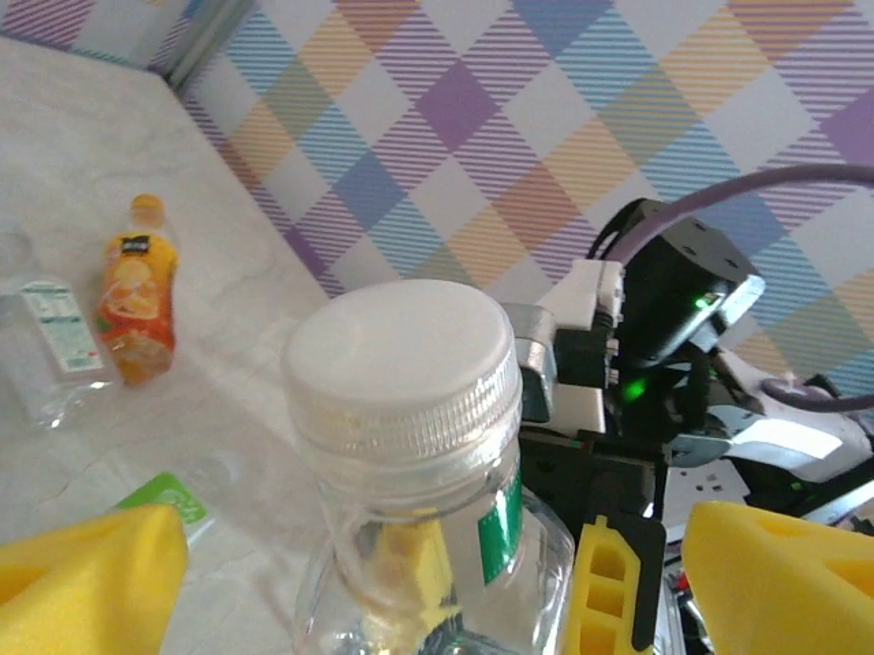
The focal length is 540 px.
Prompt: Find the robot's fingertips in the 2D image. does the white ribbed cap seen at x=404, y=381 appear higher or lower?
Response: higher

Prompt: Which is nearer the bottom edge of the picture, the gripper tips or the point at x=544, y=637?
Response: the point at x=544, y=637

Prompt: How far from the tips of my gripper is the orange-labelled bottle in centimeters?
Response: 40

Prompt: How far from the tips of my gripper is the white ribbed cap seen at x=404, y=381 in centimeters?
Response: 3

